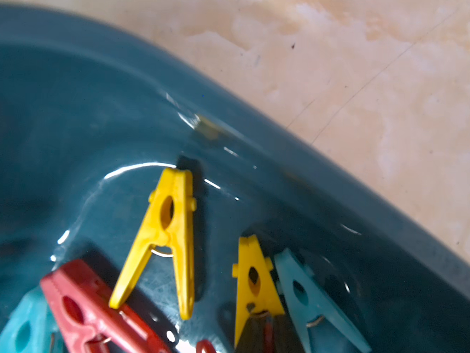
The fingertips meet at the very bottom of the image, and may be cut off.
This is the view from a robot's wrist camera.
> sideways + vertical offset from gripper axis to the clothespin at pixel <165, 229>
Left by 4.3 centimetres / up by 3.8 centimetres
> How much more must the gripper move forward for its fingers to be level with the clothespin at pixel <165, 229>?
Around 1.6 centimetres
